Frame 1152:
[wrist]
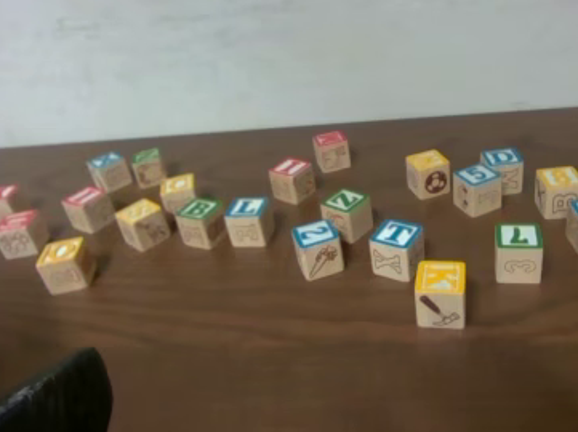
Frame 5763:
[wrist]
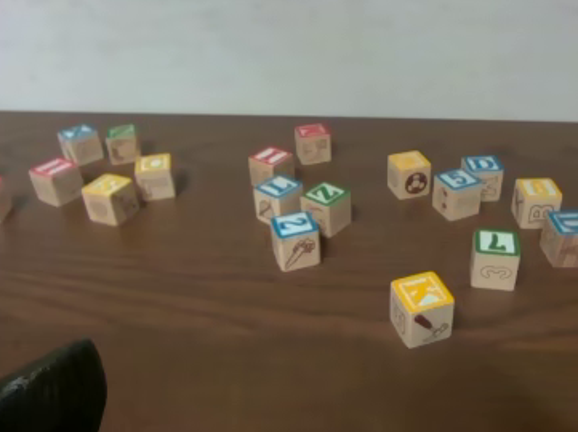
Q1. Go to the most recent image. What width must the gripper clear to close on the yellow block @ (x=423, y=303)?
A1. Approximately 1.6 in.

